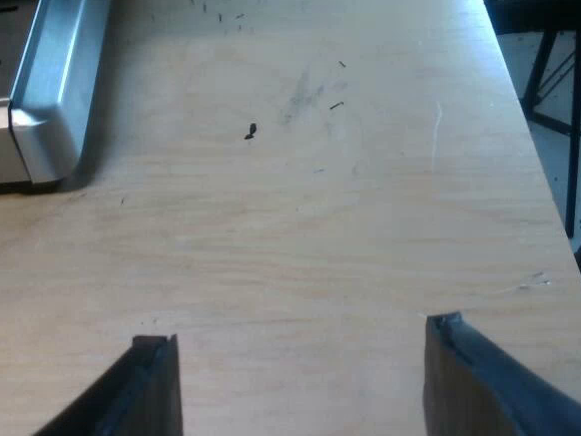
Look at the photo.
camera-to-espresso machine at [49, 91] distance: 0.336 meters
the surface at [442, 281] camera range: 0.310 meters
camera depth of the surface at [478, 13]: 0.424 meters
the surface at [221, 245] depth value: 0.332 meters
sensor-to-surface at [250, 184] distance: 0.355 meters
